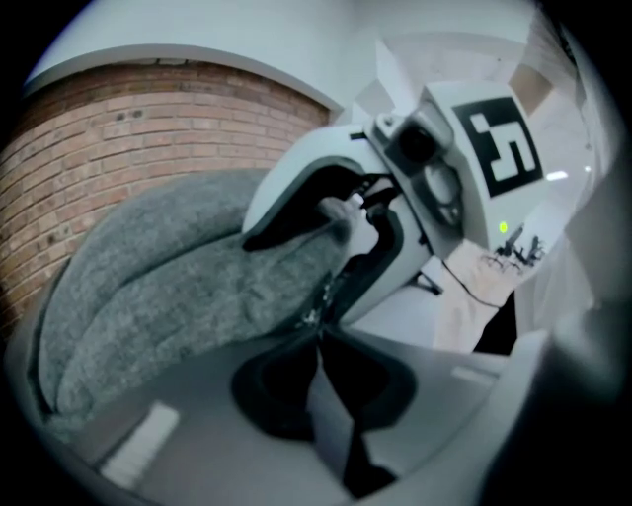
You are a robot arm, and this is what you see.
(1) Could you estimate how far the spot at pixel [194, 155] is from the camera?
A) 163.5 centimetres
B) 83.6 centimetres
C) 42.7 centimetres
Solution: C)
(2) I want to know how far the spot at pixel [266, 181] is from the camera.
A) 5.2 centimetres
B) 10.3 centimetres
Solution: B)
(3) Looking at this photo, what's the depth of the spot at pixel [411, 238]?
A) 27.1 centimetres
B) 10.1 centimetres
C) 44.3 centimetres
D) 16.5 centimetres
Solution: B)
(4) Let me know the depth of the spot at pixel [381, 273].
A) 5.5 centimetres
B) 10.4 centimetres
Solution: B)
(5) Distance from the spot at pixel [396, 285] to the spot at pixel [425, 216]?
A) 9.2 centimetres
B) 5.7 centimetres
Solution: B)
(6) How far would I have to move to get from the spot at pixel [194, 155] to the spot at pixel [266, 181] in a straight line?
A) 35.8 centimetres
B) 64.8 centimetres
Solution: B)
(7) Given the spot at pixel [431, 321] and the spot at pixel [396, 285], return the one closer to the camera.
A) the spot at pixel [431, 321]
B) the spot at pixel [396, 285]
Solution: B)
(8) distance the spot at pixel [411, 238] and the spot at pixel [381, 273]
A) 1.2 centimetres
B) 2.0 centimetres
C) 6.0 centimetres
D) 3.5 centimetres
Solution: D)
